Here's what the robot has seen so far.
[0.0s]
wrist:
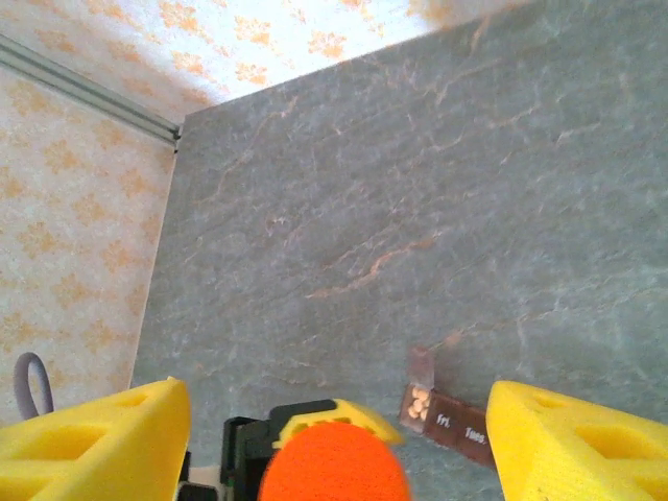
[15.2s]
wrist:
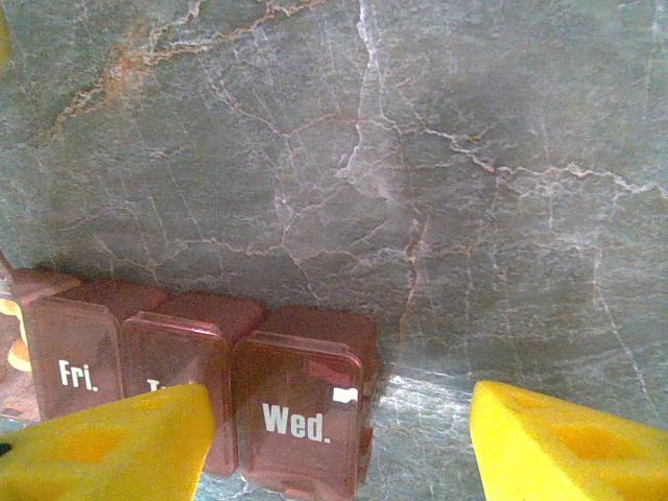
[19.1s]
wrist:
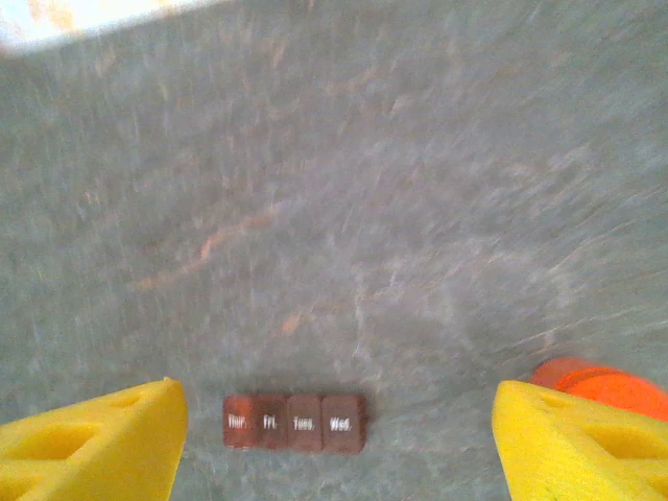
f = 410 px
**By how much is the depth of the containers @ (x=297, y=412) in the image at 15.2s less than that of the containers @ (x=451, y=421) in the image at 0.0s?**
25.9cm

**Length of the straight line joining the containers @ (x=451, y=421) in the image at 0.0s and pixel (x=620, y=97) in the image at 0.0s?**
31.0cm

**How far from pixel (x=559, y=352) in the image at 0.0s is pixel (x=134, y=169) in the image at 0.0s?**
75.4cm

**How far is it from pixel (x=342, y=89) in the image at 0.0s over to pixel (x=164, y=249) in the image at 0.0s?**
41.0cm

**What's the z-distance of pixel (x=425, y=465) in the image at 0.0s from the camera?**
37.1cm

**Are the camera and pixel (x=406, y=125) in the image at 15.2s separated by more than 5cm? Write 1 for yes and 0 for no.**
1

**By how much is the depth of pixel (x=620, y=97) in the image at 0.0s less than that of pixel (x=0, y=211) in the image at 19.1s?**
15.6cm

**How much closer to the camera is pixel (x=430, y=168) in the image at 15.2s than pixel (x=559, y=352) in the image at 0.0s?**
23.9cm

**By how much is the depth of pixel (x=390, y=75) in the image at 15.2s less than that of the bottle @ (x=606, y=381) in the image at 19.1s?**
8.9cm

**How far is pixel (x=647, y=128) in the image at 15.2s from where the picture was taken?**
7.8cm

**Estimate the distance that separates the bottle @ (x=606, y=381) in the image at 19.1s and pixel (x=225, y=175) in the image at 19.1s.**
34.0cm

